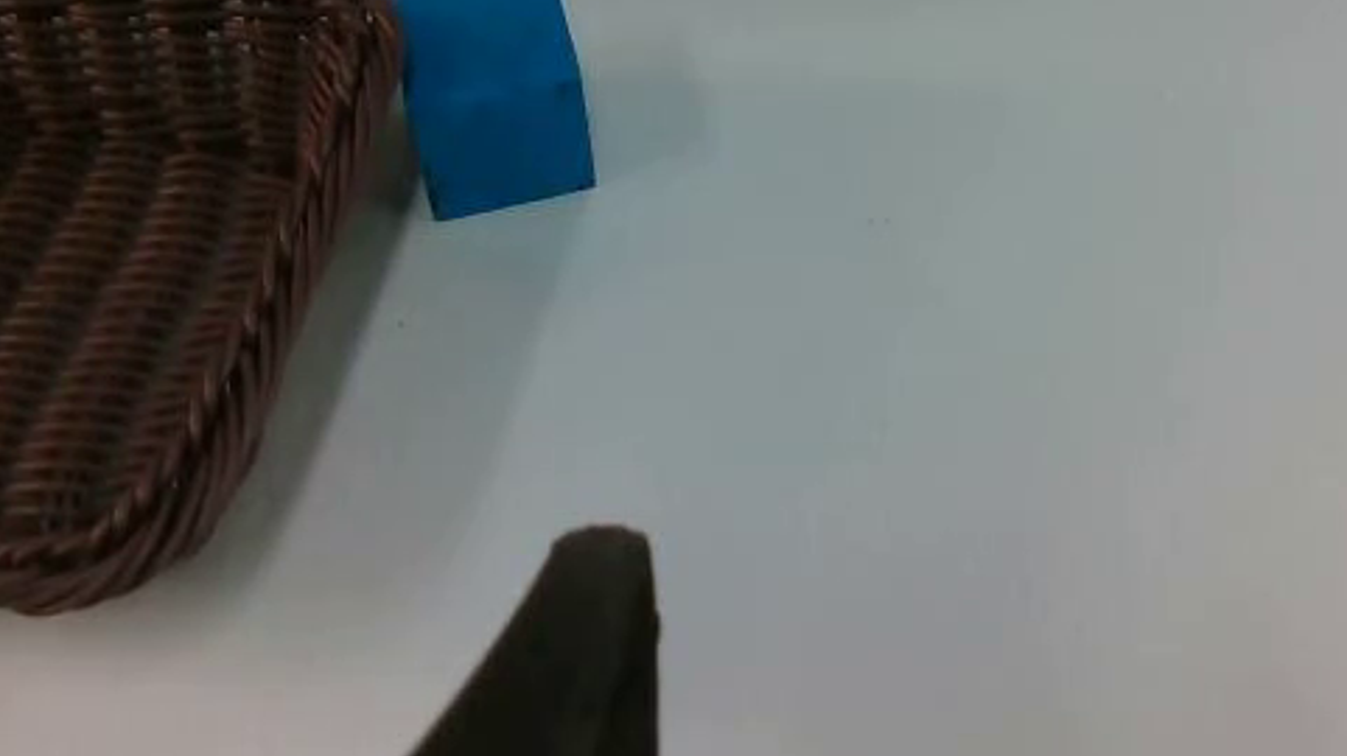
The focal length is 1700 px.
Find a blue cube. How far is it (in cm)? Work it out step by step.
Location: (494, 88)
Endpoints: (407, 108), (577, 74)
Span in the image = √((577 - 407)² + (108 - 74)²) = 173 px
True span ≈ 4.7 cm
Depth = focal length · true span / span in the image = 1700 · 4.7 / 173 = 46.2 cm
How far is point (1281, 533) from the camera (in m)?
0.427
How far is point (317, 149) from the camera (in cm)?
43.9
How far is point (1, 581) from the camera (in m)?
0.366
